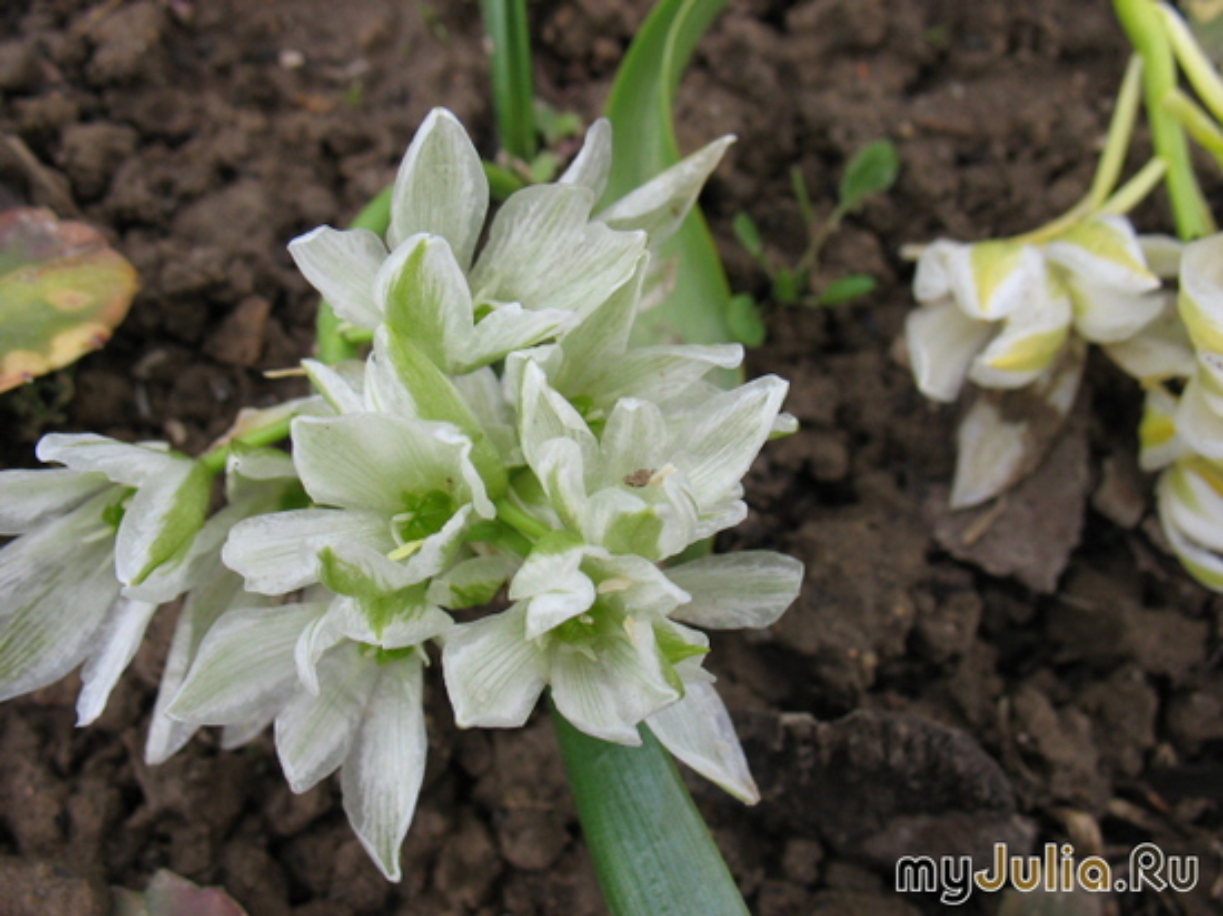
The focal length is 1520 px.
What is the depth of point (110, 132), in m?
0.245
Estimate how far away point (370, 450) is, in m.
0.153
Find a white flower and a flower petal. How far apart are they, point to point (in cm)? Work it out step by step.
White flower: pixel (512, 261), depth ~ 17.1 cm
Flower petal: pixel (388, 763), depth ~ 16.8 cm
Difference in the image plane ~ 5.7 cm
Depth difference = 17.1 - 16.8 = 0.3 cm
Straight-line distance = sqrt(difference in the image plane**2 + depth difference**2) = sqrt(5.7**2 + 0.3**2) = 5.7 cm
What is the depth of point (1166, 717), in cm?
23.0
